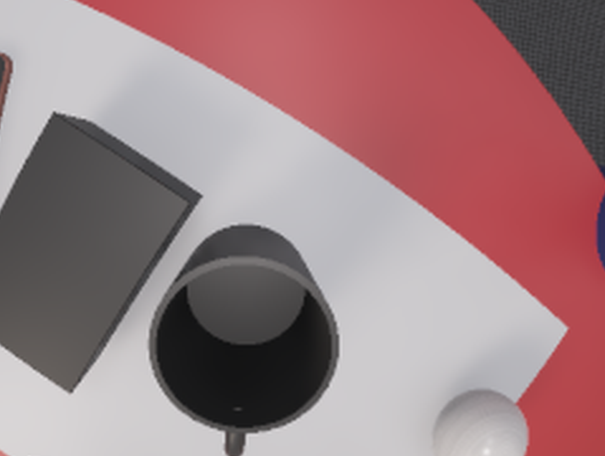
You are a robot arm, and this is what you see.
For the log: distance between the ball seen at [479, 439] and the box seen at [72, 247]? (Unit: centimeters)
~25.0 cm
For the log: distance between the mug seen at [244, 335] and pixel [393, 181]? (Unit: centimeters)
~13.0 cm
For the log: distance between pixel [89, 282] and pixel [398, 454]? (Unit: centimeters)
~24.1 cm
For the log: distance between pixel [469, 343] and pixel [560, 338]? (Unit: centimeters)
~8.0 cm
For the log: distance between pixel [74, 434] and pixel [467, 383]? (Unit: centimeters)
~28.0 cm
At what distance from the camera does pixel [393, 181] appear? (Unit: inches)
~10.9 in
